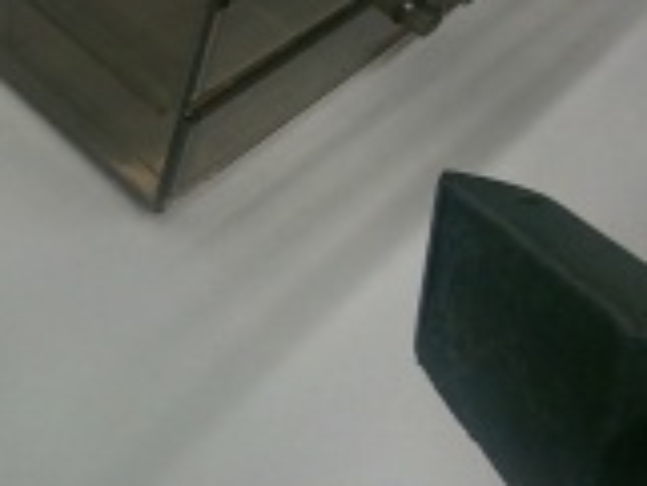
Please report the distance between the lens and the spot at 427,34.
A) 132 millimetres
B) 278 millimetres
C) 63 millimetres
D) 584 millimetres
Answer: B) 278 millimetres
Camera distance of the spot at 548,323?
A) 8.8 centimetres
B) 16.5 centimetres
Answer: A) 8.8 centimetres
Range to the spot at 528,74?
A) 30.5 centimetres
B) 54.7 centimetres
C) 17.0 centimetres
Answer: A) 30.5 centimetres
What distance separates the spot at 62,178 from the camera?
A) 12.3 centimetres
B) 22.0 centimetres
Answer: B) 22.0 centimetres
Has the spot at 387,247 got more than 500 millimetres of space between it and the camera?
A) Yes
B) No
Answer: B) No
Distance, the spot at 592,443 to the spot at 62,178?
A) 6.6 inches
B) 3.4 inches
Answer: A) 6.6 inches
